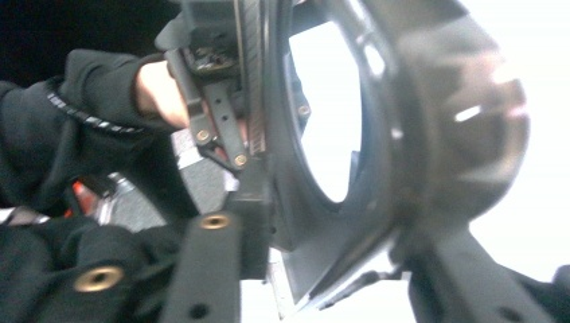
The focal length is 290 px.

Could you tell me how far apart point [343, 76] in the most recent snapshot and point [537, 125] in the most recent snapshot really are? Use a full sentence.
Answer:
Measured in 3D, the distance from point [343, 76] in the most recent snapshot to point [537, 125] in the most recent snapshot is 19.7 cm.
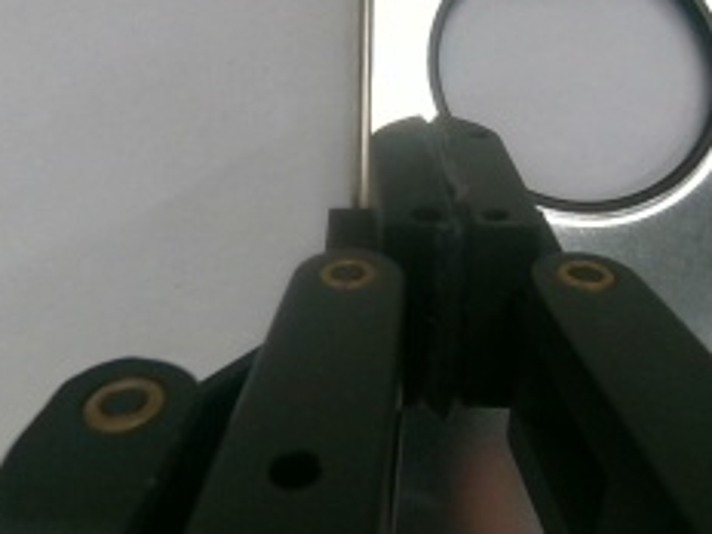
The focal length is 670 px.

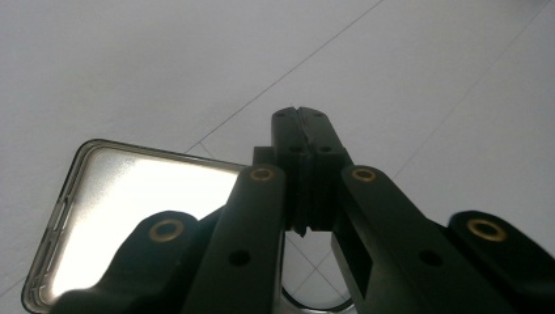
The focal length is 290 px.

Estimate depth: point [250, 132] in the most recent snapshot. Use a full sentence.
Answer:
Point [250, 132] in the most recent snapshot has a depth from the camera of 16.4 cm.
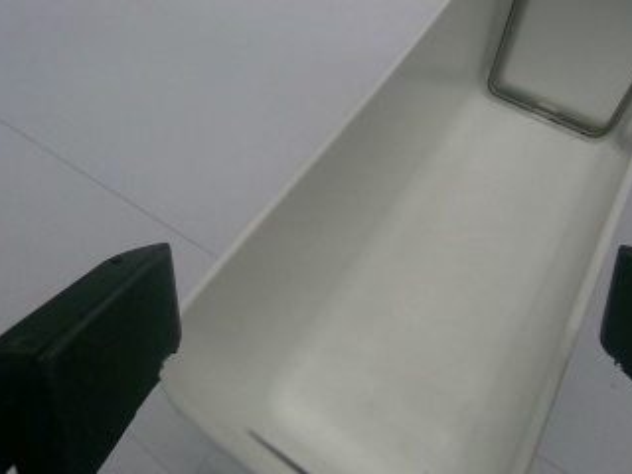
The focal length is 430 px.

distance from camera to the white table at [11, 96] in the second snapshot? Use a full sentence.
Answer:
The white table at [11, 96] in the second snapshot appears at a camera distance of 11.3 cm.
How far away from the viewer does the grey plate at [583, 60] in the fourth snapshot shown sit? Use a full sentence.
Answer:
The grey plate at [583, 60] in the fourth snapshot shown is at a depth of 22.8 cm.
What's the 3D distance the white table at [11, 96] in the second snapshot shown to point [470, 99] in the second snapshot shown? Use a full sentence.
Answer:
Point [470, 99] in the second snapshot shown lies at a distance from the white table at [11, 96] in the second snapshot shown of about 7.8 cm.
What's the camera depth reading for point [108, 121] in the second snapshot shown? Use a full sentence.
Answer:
From where the picture was taken, point [108, 121] in the second snapshot shown is about 11.3 cm away.
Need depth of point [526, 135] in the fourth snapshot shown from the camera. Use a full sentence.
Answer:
The camera sees point [526, 135] in the fourth snapshot shown at a depth of 25.4 cm.
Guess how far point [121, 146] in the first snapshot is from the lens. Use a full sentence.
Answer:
Seen from the camera, point [121, 146] in the first snapshot lies at a depth of 26.6 cm.
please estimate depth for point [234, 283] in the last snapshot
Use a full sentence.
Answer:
Point [234, 283] in the last snapshot lies at roughly 14.3 cm from the camera.
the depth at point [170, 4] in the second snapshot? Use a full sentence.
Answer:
The estimated depth of point [170, 4] in the second snapshot from the camera is 11.6 cm.
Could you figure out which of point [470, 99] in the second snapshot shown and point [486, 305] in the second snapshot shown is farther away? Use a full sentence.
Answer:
Between point [486, 305] in the second snapshot shown and point [470, 99] in the second snapshot shown, the one that lies farther from the camera is point [470, 99] in the second snapshot shown.
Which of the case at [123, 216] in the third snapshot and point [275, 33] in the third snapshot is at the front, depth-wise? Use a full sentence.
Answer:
Comparing the case at [123, 216] in the third snapshot with point [275, 33] in the third snapshot, the nearer to the camera is the case at [123, 216] in the third snapshot.
